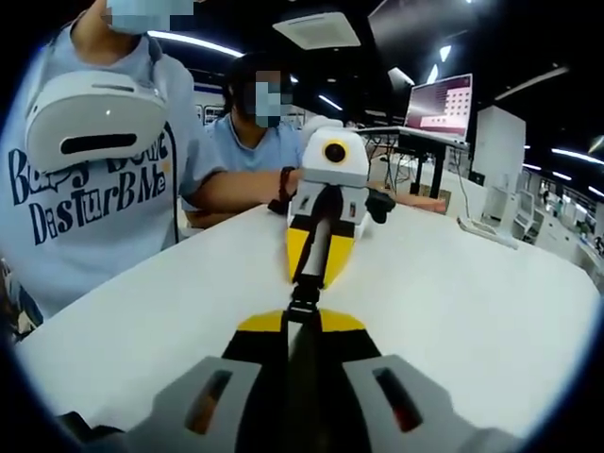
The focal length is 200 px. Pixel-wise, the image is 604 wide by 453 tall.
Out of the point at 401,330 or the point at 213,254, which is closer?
the point at 401,330

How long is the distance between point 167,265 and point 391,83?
54.34 inches

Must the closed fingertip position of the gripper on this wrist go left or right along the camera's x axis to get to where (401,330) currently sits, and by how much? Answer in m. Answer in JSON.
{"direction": "right", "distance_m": 0.061}

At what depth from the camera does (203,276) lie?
16.5cm

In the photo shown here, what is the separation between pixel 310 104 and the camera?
4837 millimetres

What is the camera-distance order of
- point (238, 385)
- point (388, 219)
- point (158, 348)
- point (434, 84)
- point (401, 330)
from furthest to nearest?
point (434, 84) → point (388, 219) → point (401, 330) → point (158, 348) → point (238, 385)

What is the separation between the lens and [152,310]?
0.376ft

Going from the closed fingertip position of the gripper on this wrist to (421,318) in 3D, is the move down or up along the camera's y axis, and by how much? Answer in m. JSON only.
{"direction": "down", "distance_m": 0.021}

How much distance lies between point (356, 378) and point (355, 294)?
109mm

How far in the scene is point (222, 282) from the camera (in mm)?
161

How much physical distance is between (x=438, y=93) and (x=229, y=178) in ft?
2.344

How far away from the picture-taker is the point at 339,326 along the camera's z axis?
0.093 metres

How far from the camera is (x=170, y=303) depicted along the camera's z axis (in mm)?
127

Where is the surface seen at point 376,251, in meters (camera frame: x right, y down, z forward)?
(0.087, 0.032, 0.225)

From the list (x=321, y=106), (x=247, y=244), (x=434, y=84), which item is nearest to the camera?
(x=247, y=244)

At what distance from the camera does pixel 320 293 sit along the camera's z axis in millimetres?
159

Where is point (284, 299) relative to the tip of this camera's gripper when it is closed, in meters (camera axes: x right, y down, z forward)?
(-0.026, 0.004, 0.022)

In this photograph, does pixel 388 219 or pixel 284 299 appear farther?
pixel 388 219

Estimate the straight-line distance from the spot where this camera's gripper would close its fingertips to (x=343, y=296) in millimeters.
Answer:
36

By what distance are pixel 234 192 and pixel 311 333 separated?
30.5 cm

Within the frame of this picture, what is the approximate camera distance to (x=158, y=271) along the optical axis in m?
0.160

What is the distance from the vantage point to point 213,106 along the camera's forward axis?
378.5 cm

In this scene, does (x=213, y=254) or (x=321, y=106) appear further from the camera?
(x=321, y=106)

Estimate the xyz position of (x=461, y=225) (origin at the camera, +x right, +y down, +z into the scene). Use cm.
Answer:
(31.9, 0.1, 30.5)

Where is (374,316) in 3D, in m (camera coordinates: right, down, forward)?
(0.054, 0.070, 0.133)

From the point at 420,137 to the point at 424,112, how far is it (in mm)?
303

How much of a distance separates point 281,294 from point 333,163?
0.476 ft
